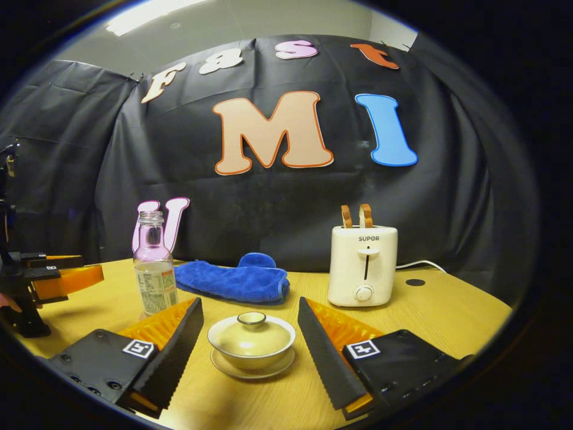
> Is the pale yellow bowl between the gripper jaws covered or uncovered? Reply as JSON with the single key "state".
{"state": "covered"}
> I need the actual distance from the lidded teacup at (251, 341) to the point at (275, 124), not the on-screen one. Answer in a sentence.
A string stretched from the lidded teacup at (251, 341) to the point at (275, 124) would measure 65.1cm.
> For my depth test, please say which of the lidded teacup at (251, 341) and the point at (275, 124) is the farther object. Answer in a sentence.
Between the point at (275, 124) and the lidded teacup at (251, 341), the one that lies farther from the camera is the point at (275, 124).
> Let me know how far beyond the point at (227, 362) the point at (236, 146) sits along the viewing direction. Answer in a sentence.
The camera's distance to the point at (236, 146) is greater than its distance to the point at (227, 362) by 45.7cm.
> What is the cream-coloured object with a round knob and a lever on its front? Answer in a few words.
A toaster
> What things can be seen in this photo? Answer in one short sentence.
A lidded bowl on a saucer, a clear bottle, a blue cloth, a toaster with bread, large letters on a black backdrop, and gripper jaws are in view.
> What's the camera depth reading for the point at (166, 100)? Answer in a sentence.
Seen from the camera, the point at (166, 100) lies at a depth of 69.2cm.
